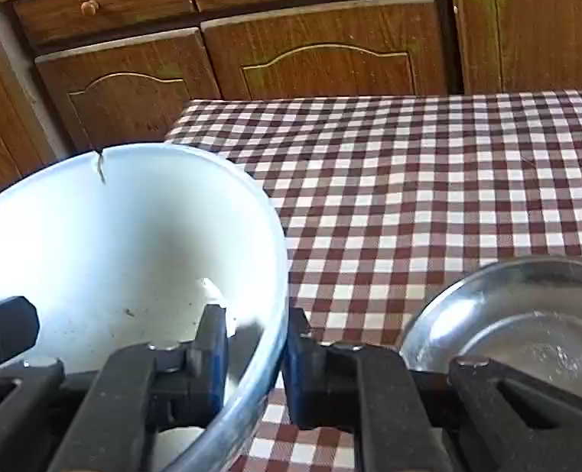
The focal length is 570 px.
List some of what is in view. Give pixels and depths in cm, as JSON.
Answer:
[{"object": "steel bowl", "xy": [547, 341], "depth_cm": 37.9}]

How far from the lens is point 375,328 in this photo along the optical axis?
43.9cm

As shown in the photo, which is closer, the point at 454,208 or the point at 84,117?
the point at 454,208

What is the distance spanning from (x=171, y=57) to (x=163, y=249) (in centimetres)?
77.4

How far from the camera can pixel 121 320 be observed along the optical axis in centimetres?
17.0

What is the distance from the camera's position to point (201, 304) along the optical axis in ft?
0.531

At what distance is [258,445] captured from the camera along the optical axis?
385 millimetres

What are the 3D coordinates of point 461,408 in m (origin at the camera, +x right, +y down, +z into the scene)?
(0.026, 0.026, 0.081)

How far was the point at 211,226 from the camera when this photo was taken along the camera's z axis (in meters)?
0.155

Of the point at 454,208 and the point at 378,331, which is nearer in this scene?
the point at 378,331

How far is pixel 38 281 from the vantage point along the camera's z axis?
0.543ft

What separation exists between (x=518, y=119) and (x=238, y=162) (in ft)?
1.065

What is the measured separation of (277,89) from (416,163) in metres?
0.352

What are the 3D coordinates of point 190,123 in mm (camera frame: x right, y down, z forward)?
(-134, -150, 743)

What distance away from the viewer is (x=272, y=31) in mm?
795

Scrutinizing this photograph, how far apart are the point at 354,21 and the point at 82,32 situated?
0.469m

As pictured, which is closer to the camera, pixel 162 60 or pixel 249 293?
pixel 249 293

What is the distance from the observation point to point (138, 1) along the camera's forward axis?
32.18 inches
